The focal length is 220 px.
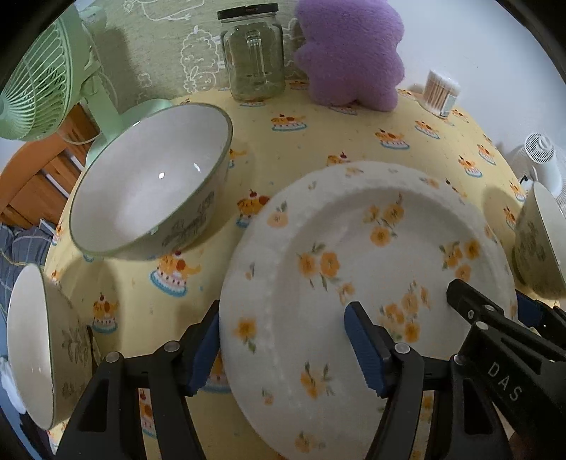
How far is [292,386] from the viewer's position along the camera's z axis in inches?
3.56

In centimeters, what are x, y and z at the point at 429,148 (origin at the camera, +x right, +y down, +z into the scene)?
(16.9, -11.5, 19.4)

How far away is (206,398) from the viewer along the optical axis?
10.7cm

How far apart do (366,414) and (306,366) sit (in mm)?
49

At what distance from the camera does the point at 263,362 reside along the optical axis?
3.62 inches

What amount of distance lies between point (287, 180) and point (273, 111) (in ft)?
0.389

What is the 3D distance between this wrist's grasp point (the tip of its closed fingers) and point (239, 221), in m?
0.070

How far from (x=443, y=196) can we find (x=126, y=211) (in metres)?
0.244

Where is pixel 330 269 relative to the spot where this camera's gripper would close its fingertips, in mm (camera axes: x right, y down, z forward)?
(28, -21, 0)

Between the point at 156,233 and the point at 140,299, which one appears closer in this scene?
the point at 156,233

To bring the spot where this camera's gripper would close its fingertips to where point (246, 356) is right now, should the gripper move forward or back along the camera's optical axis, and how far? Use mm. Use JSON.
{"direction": "back", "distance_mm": 38}

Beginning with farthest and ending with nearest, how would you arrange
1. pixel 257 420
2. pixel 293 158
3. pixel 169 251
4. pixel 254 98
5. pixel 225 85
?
pixel 225 85 → pixel 254 98 → pixel 293 158 → pixel 169 251 → pixel 257 420

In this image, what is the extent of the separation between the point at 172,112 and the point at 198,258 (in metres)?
0.116

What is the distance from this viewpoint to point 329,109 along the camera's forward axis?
22.2 centimetres

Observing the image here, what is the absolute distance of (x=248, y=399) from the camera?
0.273 ft

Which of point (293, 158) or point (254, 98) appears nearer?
point (293, 158)

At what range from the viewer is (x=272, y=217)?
12.0 cm

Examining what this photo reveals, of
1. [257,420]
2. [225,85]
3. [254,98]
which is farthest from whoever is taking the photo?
[225,85]

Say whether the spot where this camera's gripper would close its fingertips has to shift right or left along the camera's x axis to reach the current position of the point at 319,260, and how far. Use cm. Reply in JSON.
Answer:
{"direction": "right", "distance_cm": 2.1}

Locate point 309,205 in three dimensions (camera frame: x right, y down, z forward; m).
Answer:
(0.014, -0.024, 0.122)

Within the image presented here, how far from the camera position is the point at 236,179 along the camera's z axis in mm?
178

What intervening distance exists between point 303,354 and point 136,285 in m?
0.134

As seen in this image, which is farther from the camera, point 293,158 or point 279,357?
point 293,158

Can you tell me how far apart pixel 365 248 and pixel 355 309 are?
47 mm

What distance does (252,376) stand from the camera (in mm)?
89

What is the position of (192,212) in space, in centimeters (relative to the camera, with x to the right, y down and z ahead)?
(-4.4, -1.6, 9.6)

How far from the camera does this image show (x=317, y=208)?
0.122 m
